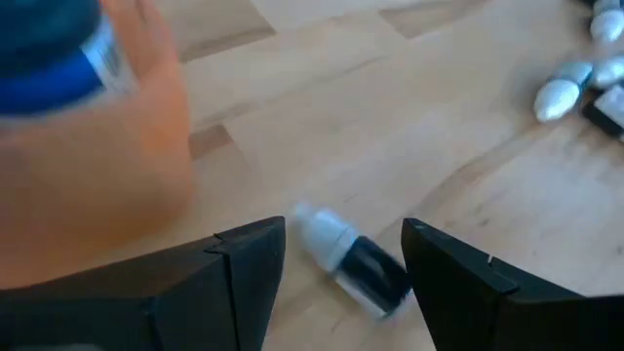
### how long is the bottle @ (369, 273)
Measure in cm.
5 cm.

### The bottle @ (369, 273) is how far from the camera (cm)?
11 cm.

